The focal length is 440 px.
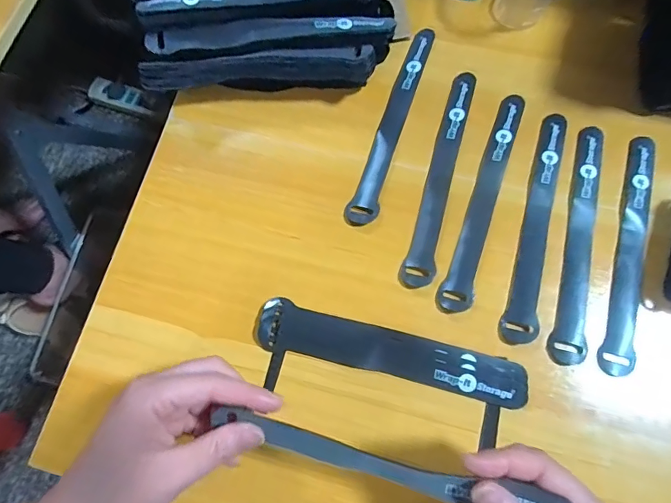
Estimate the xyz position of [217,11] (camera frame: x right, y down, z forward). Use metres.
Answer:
(-0.098, -0.200, 0.366)

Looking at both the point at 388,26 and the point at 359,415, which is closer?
the point at 359,415

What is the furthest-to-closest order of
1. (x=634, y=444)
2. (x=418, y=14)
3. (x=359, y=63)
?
(x=418, y=14), (x=359, y=63), (x=634, y=444)

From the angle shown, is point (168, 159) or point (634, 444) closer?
point (634, 444)

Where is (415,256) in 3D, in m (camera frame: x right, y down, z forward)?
(0.065, 0.004, 0.356)

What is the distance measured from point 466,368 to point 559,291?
100 millimetres

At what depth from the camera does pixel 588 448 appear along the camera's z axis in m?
0.313

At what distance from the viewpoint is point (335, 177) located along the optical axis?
1.266 ft

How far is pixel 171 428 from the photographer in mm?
271

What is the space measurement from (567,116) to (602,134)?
34 mm

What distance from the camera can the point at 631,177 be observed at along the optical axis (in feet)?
1.235

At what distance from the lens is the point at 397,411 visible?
0.326 metres

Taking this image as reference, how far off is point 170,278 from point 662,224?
0.405m

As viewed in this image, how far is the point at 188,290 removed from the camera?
354 millimetres

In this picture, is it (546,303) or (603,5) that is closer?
(546,303)

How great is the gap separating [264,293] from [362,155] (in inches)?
5.90

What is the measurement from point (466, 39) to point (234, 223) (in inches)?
11.30

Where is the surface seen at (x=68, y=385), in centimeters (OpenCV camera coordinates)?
(-20.7, 10.4, 34.0)

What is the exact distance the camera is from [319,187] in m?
0.383

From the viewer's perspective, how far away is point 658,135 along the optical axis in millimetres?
396

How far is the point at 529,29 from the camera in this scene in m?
0.434

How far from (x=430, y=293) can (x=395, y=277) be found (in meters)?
0.030

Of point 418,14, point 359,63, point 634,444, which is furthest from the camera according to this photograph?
point 418,14
